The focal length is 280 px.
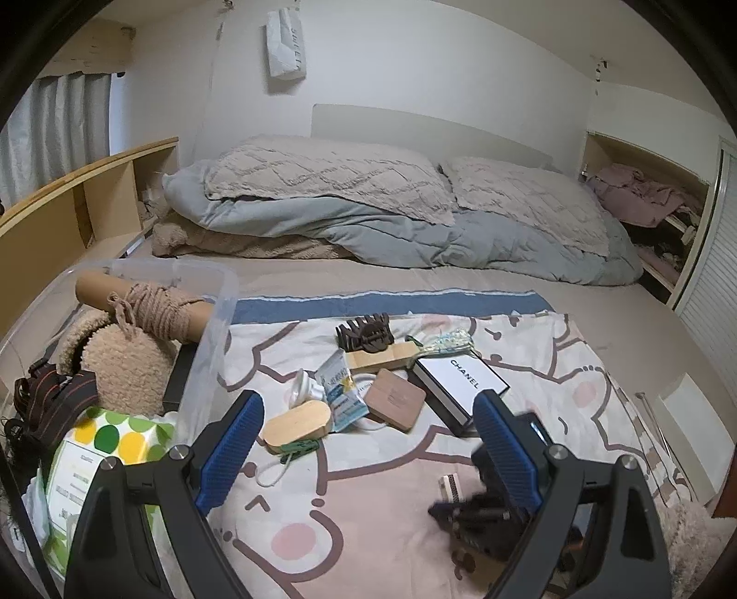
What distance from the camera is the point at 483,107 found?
0.89 m

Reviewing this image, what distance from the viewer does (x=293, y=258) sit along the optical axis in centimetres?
70.0

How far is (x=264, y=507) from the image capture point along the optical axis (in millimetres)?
245

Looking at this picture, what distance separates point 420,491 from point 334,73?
121.4 centimetres

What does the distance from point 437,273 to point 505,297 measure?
0.19 m

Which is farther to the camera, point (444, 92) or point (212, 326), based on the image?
point (444, 92)

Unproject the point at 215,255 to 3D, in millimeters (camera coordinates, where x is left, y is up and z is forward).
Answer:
(406, 161, 674)

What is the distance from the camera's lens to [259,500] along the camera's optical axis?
0.824ft

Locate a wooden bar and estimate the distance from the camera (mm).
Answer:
(383, 359), 403 mm

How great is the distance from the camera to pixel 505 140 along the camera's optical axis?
0.99m

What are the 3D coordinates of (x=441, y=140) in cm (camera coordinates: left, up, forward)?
(-31.1, 71.9, 97.3)

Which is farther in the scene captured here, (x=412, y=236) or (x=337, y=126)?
(x=337, y=126)

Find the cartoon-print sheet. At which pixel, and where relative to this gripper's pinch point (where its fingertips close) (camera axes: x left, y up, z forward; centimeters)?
(383, 529), offset (-1.9, -19.1, 10.7)

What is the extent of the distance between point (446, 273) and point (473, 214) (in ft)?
0.68

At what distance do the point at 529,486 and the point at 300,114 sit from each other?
1.17 metres

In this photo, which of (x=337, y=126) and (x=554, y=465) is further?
(x=337, y=126)

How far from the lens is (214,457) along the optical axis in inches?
2.83

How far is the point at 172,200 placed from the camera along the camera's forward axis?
530mm

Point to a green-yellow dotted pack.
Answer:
(124, 431)

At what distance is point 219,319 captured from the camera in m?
0.21
